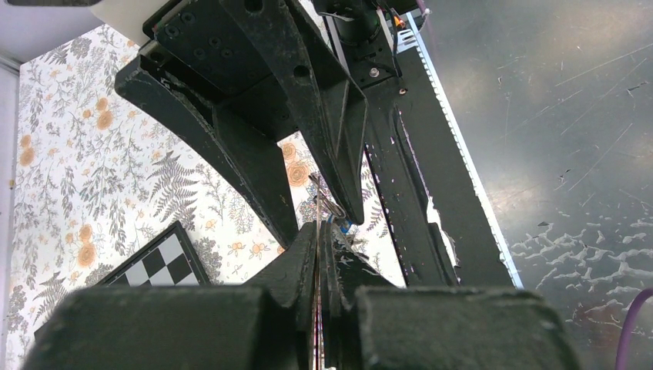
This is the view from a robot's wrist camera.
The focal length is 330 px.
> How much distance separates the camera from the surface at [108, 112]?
65.1 cm
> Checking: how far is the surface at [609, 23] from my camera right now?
43.5 cm
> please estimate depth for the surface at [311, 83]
14.5 cm
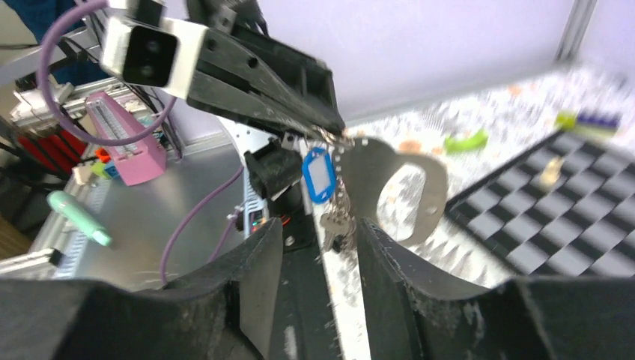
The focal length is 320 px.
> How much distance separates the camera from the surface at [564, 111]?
66.4 cm
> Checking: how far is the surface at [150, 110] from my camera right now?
73.3 cm
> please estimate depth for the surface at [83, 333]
3.3 cm
